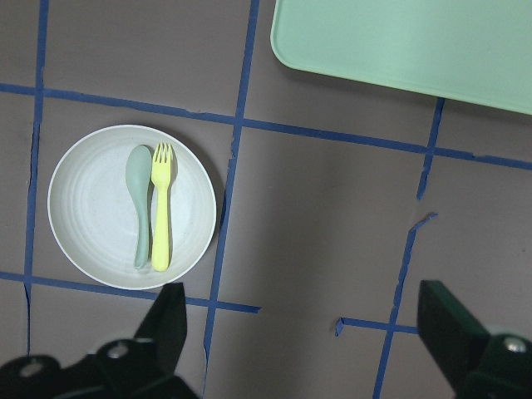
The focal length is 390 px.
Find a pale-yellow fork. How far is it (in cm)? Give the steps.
Pixel: (160, 208)
Endpoints: (159, 271), (163, 143)
Size in pixels = √((163 − 159)² + (271 − 143)²) = 128 px
Real size ≈ 15.7 cm
Depth = focal length × real size ÷ size in pixels = 390 × 15.7 ÷ 128 = 47.8 cm
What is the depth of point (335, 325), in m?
0.520
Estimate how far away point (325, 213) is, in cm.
49.4
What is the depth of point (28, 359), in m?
0.095
